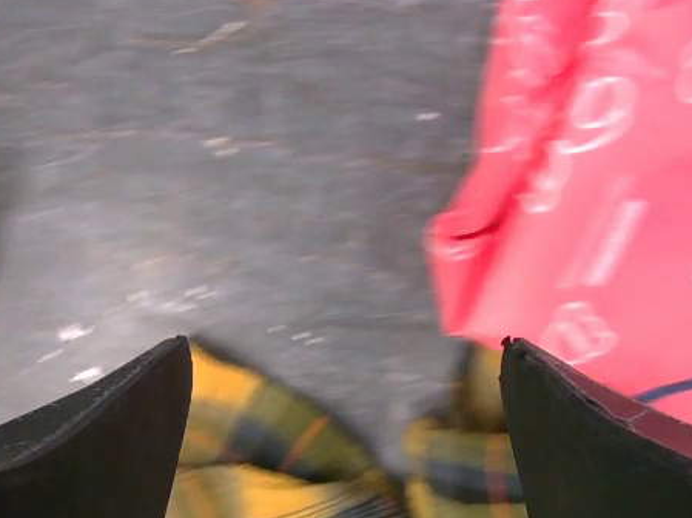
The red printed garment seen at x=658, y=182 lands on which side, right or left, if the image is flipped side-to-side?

Left.

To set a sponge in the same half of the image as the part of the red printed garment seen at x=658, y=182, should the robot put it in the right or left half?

Right.

